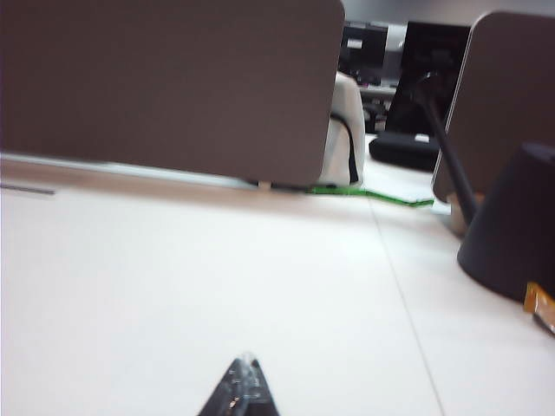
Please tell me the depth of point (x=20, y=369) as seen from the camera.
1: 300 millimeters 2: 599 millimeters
1
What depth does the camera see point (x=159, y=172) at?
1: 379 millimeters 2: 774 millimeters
2
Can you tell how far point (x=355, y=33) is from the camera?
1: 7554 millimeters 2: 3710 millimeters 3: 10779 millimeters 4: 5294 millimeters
2
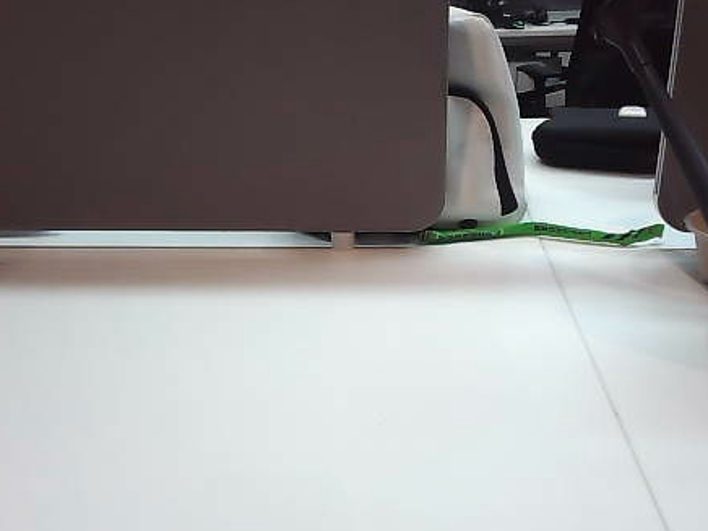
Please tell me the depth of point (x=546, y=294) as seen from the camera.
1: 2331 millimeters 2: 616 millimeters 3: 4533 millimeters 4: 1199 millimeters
2
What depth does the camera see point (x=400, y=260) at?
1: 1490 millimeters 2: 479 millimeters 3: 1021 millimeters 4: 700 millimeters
4
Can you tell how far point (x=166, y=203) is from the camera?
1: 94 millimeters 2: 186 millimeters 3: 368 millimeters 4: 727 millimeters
4
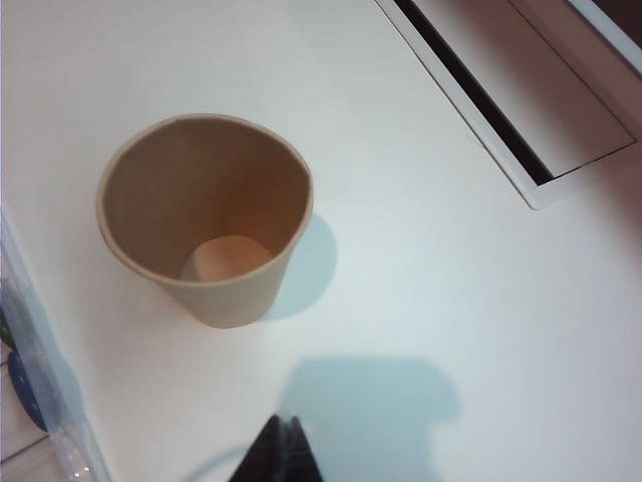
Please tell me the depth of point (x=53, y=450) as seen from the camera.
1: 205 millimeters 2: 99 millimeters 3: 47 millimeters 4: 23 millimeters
1
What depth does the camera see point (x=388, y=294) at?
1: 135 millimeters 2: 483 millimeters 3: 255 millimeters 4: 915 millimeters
3
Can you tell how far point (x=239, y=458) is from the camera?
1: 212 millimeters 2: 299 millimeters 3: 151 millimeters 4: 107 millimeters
1
